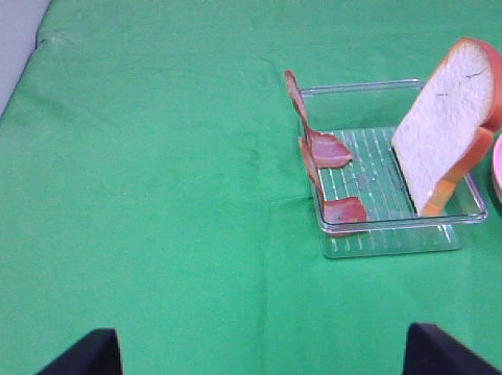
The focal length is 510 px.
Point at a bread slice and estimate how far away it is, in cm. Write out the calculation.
Location: (444, 135)
Endpoints: (407, 186), (500, 56)
Span in pixels = √((500 - 407)² + (186 - 56)²) = 160 px
Real span ≈ 13.4 cm
Distance from the camera = focal length × real span / span in pixels = 510 × 13.4 / 160 = 42.7 cm
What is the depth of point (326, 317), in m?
0.406
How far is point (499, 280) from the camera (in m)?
0.424
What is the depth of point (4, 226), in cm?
47.8
